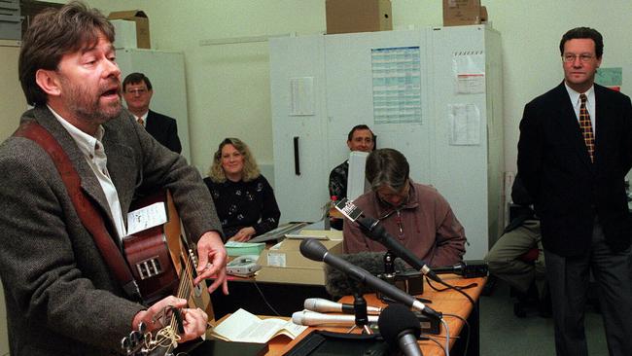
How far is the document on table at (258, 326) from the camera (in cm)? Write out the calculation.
Edges: (218, 324), (305, 330)
Actual size across the line of sight ~ 29.0 cm
Size in pixels = sqrt((305 - 218)**2 + (330 - 324)**2) = 87 px
Focal length ~ 640 px
Distance = focal length * actual size / size in pixels = 640 * 29.0 / 87 = 213.3 cm
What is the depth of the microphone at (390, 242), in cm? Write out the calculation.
Edges: (334, 204), (443, 282)
Actual size across the line of sight ~ 42.5 cm
Size in pixels = sqrt((443 - 334)**2 + (282 - 204)**2) = 134 px
Distance = focal length * actual size / size in pixels = 640 * 42.5 / 134 = 203.0 cm
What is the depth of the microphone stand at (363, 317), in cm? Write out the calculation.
Edges: (356, 294), (365, 333)
Actual size across the line of sight ~ 12.1 cm
Size in pixels = sqrt((365 - 356)**2 + (333 - 294)**2) = 40 px
Distance = focal length * actual size / size in pixels = 640 * 12.1 / 40 = 193.6 cm
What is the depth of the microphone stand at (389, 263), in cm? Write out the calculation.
Edges: (389, 251), (389, 275)
Actual size across the line of sight ~ 8.7 cm
Size in pixels = 275 - 251 = 24 px
Distance = focal length * actual size / size in pixels = 640 * 8.7 / 24 = 232.0 cm
